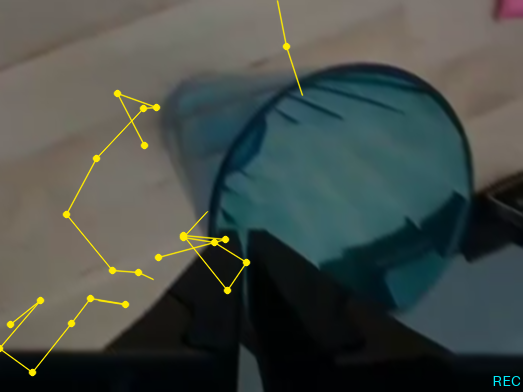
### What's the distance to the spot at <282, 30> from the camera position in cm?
29.7 cm

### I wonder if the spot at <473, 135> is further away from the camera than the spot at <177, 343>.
yes

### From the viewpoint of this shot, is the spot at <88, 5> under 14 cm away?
no

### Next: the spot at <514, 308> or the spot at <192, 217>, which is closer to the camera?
the spot at <192, 217>

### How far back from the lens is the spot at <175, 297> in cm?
7.2 cm

